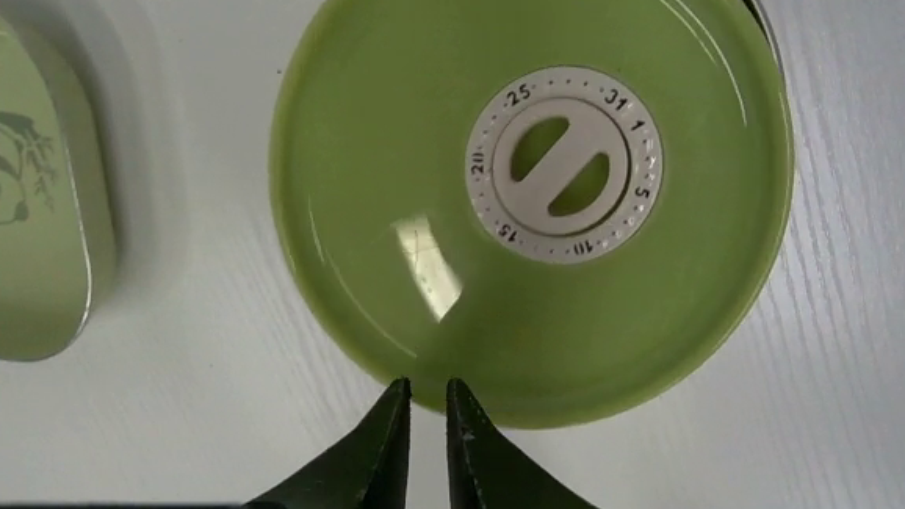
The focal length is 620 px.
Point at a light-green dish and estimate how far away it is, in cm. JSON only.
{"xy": [27, 252], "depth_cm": 27.6}
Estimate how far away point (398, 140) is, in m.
0.16
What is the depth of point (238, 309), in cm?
26.0
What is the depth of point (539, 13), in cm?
14.6
